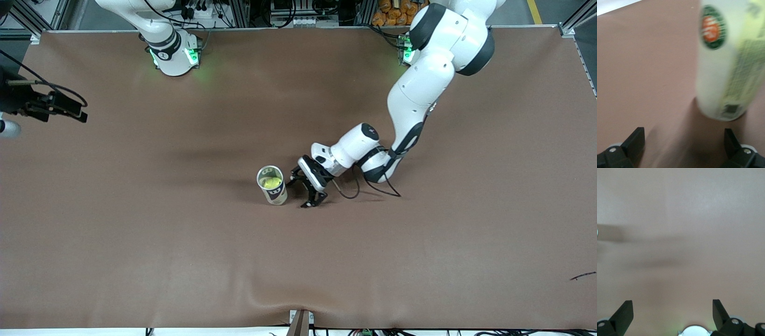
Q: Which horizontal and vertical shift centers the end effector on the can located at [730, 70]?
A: Right 4.0 centimetres and up 7.9 centimetres.
